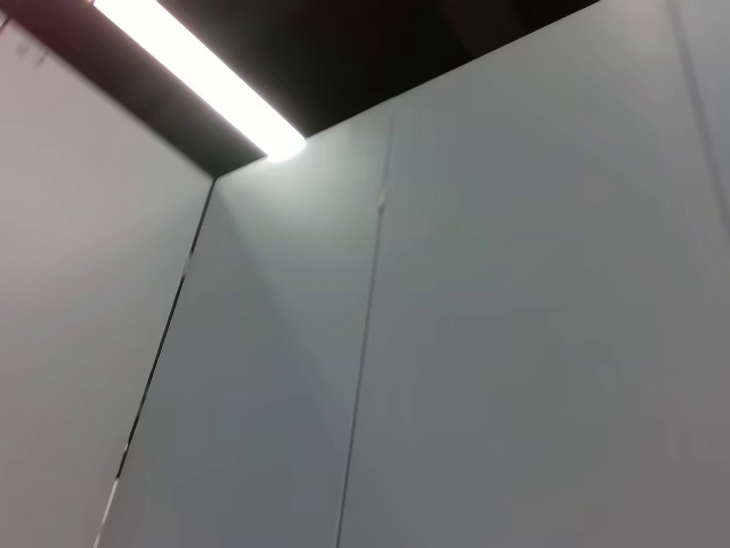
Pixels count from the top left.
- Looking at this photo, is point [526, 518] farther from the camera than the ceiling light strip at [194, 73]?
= No.
